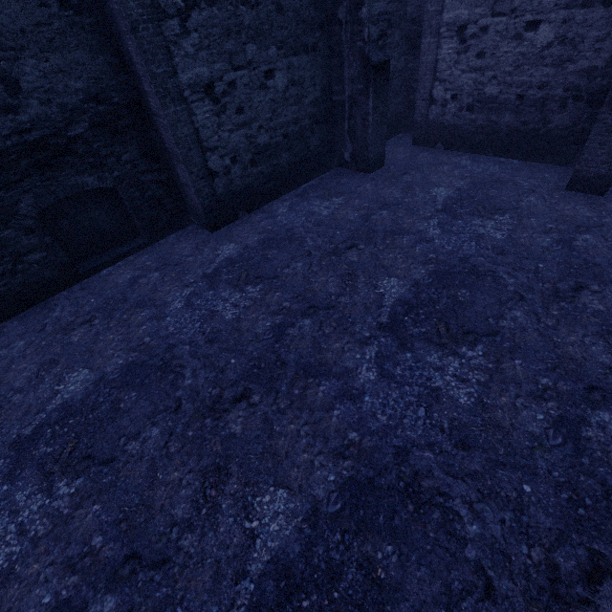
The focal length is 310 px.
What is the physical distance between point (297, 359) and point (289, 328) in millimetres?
562

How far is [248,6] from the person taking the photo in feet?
17.4

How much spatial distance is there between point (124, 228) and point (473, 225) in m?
6.98

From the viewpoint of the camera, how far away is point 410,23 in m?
7.88

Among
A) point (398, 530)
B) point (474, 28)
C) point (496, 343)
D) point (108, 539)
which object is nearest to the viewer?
point (398, 530)

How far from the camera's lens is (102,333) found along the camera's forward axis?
4852 mm

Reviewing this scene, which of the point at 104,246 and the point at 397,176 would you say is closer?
the point at 104,246

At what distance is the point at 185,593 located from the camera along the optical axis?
8.06ft

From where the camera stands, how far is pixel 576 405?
307cm

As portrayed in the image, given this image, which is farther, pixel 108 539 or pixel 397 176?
pixel 397 176

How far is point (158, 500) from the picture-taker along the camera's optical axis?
2.98m

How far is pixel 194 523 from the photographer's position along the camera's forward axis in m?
2.80

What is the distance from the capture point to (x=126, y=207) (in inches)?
248

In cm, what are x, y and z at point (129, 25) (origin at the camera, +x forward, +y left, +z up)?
(438, 253, 402)

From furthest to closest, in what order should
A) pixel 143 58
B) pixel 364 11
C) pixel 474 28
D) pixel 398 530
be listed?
pixel 474 28
pixel 364 11
pixel 143 58
pixel 398 530

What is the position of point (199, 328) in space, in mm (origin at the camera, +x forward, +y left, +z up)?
(4625, 1612, -340)

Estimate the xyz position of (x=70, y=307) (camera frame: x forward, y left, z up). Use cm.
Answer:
(547, 422, -3)

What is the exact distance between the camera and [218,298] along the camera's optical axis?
5.07 metres

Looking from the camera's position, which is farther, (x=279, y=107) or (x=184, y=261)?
(x=279, y=107)

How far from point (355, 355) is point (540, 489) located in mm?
2099

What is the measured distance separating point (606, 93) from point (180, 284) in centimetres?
859

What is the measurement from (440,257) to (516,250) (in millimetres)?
1181

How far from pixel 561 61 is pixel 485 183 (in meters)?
2.37
